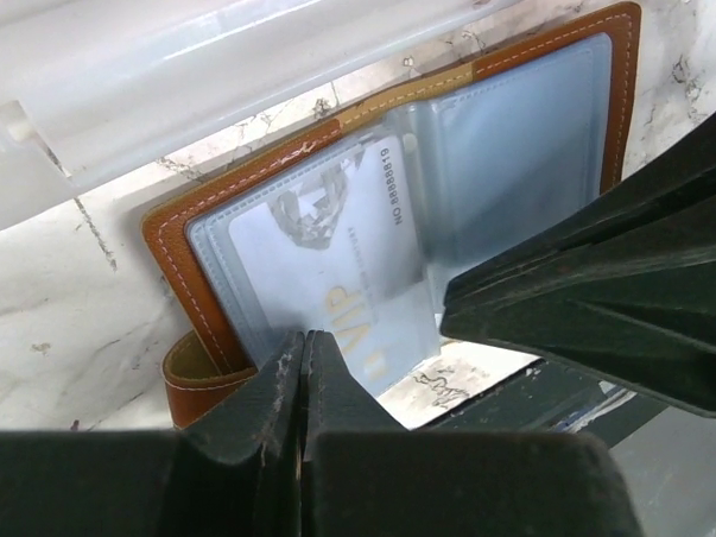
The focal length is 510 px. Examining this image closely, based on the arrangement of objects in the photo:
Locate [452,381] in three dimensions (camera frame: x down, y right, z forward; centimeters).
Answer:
(5.0, 4.1, 22.7)

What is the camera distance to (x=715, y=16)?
0.211 metres

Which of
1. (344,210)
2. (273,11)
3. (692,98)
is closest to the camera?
(273,11)

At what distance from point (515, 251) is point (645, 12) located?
0.371ft

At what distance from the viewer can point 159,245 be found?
4.75 inches

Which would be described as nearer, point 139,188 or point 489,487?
point 489,487

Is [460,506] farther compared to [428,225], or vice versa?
[428,225]

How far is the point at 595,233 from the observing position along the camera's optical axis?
0.133m

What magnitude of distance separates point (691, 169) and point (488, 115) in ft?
0.180

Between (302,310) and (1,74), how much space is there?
0.324ft

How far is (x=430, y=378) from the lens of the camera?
21.7 centimetres

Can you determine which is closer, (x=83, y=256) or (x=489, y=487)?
(x=489, y=487)

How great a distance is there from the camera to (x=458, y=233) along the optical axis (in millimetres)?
170

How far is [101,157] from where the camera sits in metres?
0.081

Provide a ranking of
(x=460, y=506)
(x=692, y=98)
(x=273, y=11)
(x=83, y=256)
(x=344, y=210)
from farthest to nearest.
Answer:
(x=692, y=98) → (x=344, y=210) → (x=83, y=256) → (x=273, y=11) → (x=460, y=506)

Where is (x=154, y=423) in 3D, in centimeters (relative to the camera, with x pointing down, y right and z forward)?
(4.7, -6.2, 15.2)

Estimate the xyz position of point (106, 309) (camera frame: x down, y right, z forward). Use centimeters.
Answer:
(1.1, -6.5, 12.9)

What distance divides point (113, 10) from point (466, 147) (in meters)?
0.099

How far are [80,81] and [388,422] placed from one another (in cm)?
6.7

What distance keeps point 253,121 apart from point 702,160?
0.106 meters

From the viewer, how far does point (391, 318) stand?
17.3 cm

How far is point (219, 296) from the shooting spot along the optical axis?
0.435 ft

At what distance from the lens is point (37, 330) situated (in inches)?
4.79
